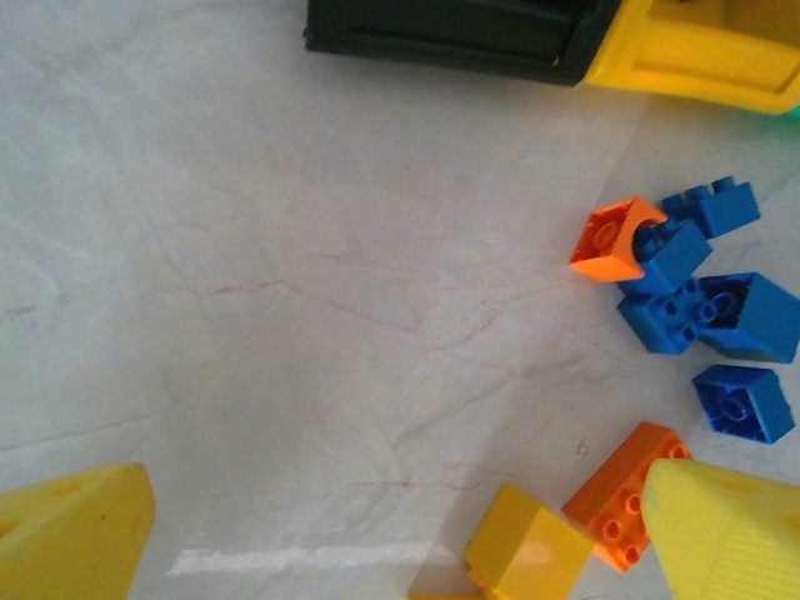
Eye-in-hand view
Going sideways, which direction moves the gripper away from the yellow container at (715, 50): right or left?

Left.

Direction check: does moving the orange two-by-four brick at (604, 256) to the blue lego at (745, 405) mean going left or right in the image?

Right.

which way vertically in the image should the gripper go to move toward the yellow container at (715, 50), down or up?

Up.

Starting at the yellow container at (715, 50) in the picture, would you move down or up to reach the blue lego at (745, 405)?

Down.

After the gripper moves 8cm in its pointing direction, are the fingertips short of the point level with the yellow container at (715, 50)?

Yep.

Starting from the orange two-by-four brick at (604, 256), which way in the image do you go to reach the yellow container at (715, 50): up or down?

Up.

